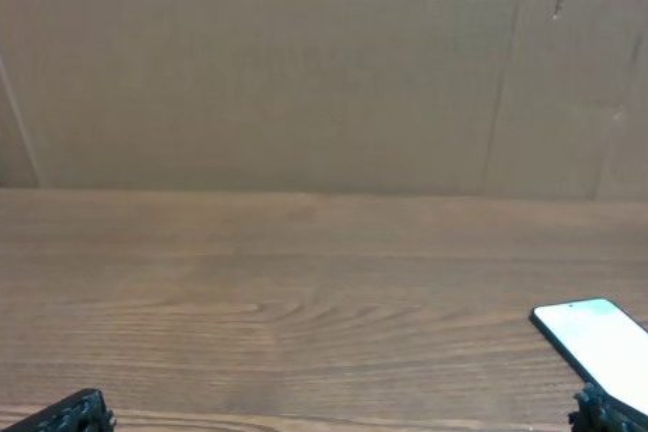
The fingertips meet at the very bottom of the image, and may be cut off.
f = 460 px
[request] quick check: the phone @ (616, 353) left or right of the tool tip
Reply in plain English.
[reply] The lateral correction needed for the phone @ (616, 353) is to the right.
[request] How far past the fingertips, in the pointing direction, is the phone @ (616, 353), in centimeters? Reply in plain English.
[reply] The approach-axis offset between the TCP and the phone @ (616, 353) is 19.9cm.
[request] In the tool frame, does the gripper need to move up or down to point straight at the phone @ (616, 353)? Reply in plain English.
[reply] For pointing at the phone @ (616, 353), the required vertical shift in the tool frame is down.
